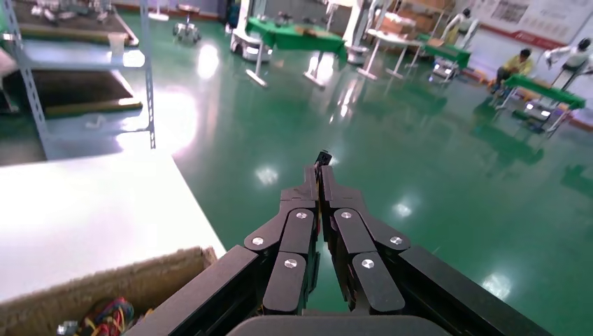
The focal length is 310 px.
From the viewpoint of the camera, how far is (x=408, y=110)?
4237 mm

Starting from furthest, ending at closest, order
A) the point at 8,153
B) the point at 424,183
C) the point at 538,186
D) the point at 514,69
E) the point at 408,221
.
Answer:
the point at 514,69 → the point at 538,186 → the point at 424,183 → the point at 408,221 → the point at 8,153

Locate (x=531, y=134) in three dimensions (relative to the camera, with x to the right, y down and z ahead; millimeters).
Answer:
(3627, -577, 4720)

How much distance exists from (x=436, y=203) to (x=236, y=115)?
1.967m

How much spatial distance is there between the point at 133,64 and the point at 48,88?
58.0 centimetres

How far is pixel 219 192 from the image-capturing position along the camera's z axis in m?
2.038

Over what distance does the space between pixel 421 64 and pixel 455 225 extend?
6.039 m

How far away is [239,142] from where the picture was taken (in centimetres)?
257.6

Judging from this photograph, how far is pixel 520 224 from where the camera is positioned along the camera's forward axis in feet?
8.434

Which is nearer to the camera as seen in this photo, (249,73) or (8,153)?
(8,153)

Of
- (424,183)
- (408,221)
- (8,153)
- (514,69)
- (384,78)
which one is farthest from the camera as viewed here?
(514,69)

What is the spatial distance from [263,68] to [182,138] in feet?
6.996

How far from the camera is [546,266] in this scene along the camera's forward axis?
2205 millimetres

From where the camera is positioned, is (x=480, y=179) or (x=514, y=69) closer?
(x=480, y=179)

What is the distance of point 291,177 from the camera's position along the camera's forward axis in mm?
2320

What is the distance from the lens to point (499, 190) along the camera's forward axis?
2.975 meters

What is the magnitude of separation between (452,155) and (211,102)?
2.667m

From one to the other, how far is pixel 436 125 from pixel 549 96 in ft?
9.626

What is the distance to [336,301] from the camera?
1.569m

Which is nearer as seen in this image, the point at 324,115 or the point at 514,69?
the point at 324,115

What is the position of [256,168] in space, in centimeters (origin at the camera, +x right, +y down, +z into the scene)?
(-32.5, -2.6, 233.1)

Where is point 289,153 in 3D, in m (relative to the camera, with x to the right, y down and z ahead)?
(-0.077, -0.152, 2.583)

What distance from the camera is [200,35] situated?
485.1 cm
